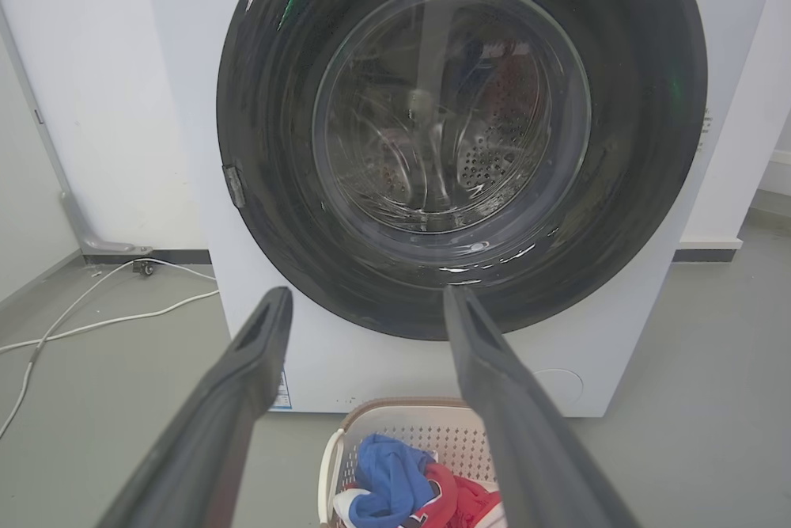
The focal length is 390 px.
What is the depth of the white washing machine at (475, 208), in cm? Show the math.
Actual size ≈ 59.4 cm
Edges: (202, 208), (690, 208)
Size in the image = 690 - 202 = 488 px
Depth = focal length · actual size / size in the image = 390 · 59.4 / 488 = 47.5 cm
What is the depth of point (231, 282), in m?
0.541
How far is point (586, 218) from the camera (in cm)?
43.6
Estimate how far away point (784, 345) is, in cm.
80.8
